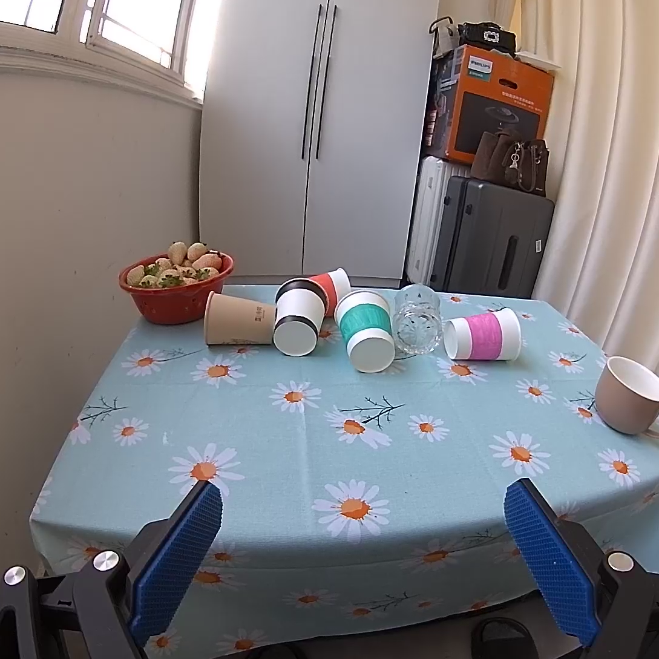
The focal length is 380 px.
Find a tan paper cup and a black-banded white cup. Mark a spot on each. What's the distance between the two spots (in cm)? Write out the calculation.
Tan paper cup: at (234, 320), depth ≈ 43.9 cm
Black-banded white cup: at (301, 298), depth ≈ 46.9 cm
Offset across the image ≈ 8.6 cm
Depth offset = 46.9 - 43.9 = 3.0 cm
Straight-line distance = √(offset across the image² + depth offset²) = √(8.6² + 3.0²) = 9.1 cm
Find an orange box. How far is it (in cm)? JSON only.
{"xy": [483, 91], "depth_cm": 111.0}
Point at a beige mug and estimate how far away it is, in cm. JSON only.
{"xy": [630, 394], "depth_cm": 36.4}
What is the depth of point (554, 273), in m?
1.30
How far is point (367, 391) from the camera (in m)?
0.42
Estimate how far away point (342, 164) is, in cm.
149.1
